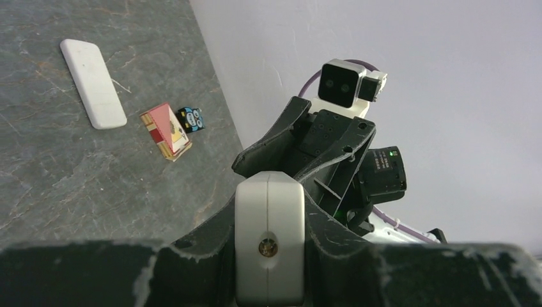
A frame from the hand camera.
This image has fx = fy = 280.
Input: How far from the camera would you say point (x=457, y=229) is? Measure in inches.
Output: 28.8
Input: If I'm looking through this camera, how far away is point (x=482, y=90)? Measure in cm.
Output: 65.4
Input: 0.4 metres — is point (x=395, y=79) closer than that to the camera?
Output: nope
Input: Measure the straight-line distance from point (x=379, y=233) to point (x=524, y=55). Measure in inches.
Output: 22.7
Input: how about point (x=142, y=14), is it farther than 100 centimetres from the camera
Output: nope
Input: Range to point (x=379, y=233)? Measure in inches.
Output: 15.6
